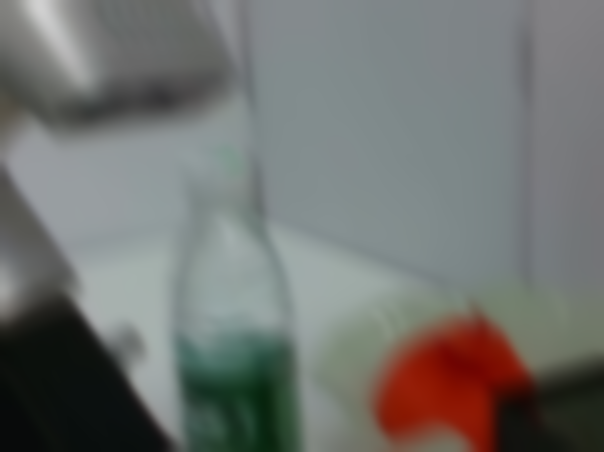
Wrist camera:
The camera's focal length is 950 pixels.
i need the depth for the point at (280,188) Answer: 983mm
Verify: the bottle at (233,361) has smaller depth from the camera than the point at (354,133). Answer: yes
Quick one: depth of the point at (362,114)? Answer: 828mm
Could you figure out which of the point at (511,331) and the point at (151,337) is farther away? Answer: the point at (151,337)
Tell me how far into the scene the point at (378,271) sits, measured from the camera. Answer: 839mm
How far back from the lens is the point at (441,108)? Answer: 734mm
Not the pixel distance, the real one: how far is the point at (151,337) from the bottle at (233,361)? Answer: 293mm
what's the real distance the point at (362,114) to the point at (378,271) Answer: 137mm
